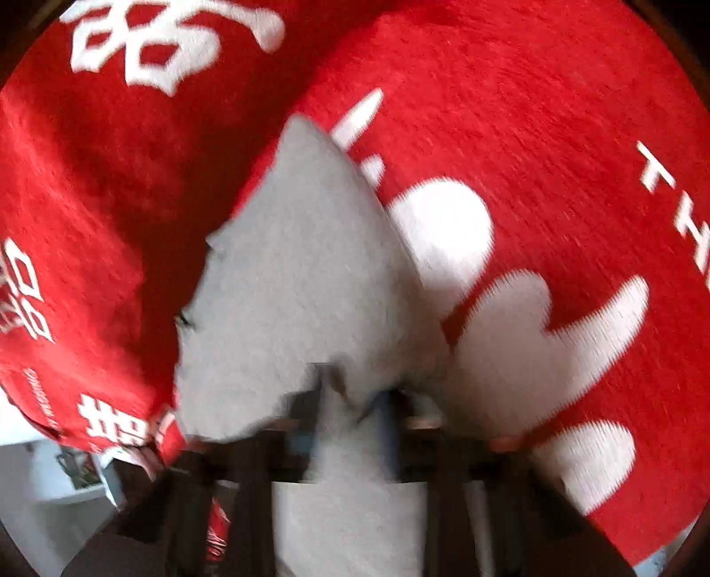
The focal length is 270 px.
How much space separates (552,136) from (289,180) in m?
0.163

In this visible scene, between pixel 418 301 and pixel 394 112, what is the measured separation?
0.116m

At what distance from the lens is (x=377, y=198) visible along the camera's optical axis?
0.139 m

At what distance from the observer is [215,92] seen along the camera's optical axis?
13.6cm

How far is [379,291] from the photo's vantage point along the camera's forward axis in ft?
0.422

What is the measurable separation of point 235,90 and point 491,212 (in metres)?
0.190

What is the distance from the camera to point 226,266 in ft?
0.780

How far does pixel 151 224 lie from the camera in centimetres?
18.9

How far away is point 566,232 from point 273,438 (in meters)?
0.137

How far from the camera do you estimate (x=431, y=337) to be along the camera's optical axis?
0.382 ft

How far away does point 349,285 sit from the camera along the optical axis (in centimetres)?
13.9

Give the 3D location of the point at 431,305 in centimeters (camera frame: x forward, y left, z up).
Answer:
(12.1, -3.8, -0.1)

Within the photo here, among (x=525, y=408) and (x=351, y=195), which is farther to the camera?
(x=351, y=195)

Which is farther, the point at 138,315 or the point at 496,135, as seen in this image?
the point at 138,315

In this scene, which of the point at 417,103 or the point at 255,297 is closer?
the point at 417,103

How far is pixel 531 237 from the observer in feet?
0.308

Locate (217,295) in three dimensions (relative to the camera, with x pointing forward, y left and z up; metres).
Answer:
(0.250, 0.130, 0.007)

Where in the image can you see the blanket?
[555, 111]
